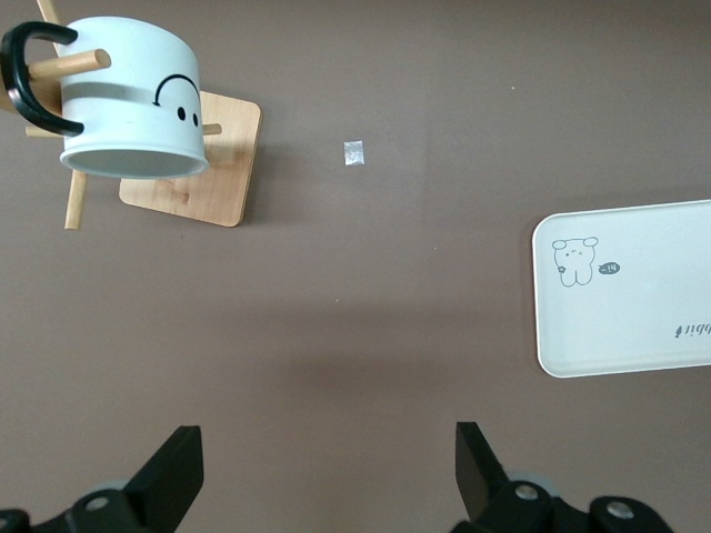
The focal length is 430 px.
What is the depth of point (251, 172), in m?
0.557
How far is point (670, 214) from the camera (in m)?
0.553
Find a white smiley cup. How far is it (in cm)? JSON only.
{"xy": [129, 122], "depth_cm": 26.8}
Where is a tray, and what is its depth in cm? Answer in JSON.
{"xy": [623, 274], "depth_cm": 56.4}
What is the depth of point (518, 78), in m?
0.540
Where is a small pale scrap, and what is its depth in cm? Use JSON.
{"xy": [351, 149], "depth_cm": 55.3}
